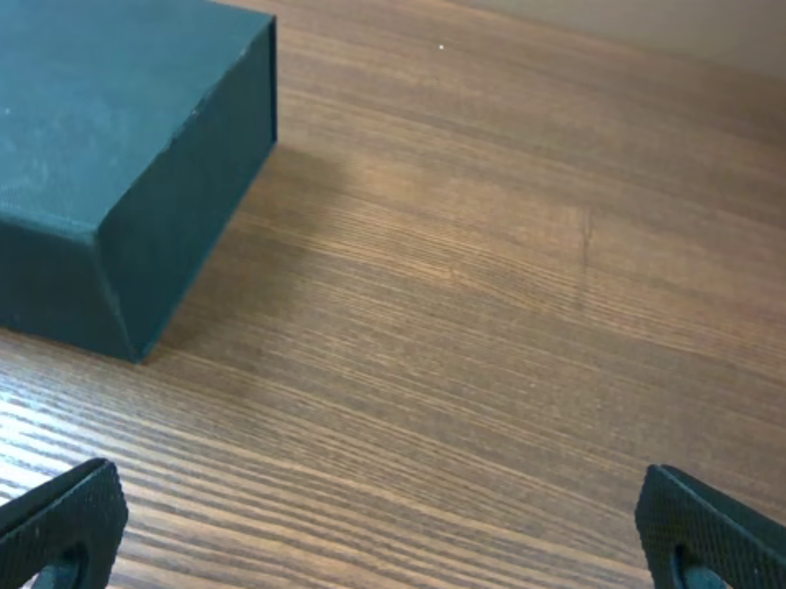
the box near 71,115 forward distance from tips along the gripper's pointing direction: 15.0 centimeters
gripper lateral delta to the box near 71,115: left 12.6 centimeters
